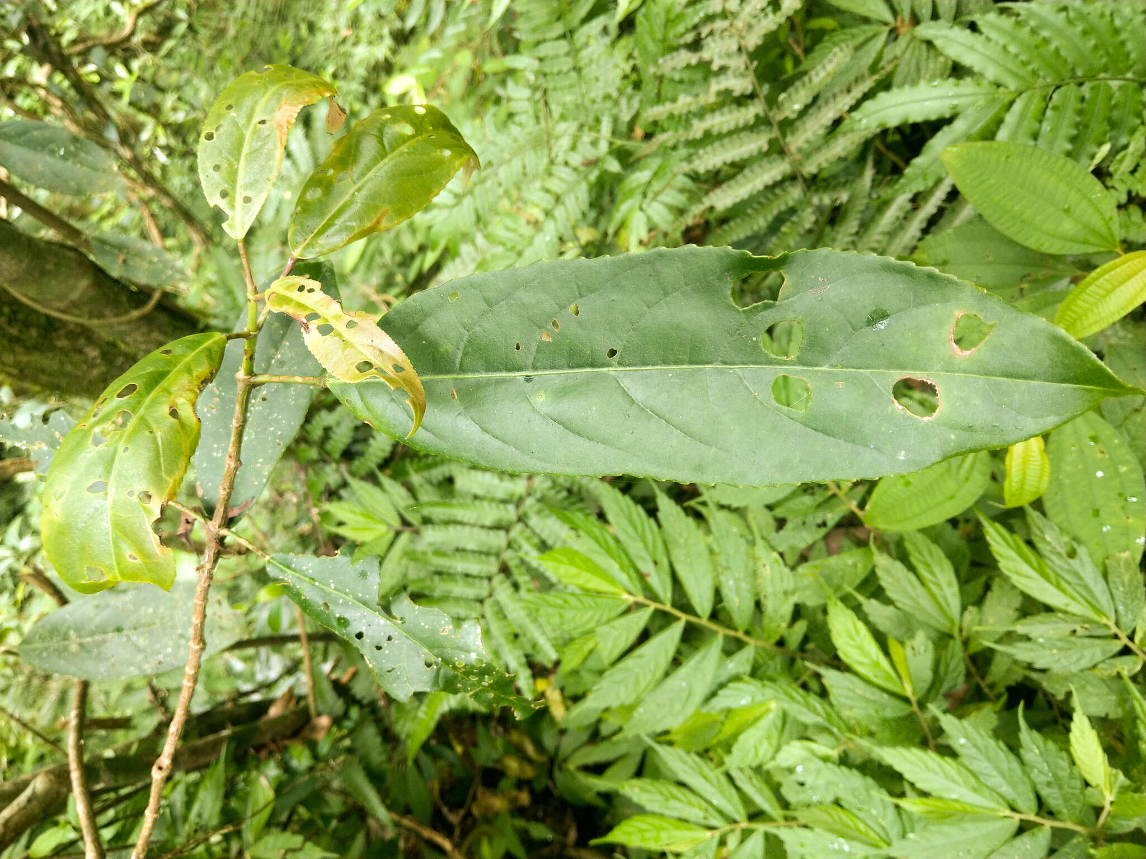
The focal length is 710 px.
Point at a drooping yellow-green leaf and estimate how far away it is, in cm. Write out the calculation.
Position in the image: (127, 468)
Edges: (75, 588), (189, 336)
Size in pixels = sqrt((189 - 75)**2 + (588 - 336)**2) = 277 px
Actual size ~ 7.2 cm
Distance = focal length * actual size / size in pixels = 710 * 7.2 / 277 = 18.5 cm
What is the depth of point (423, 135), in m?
0.21
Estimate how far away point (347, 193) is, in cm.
20.5
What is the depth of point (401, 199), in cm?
20.4
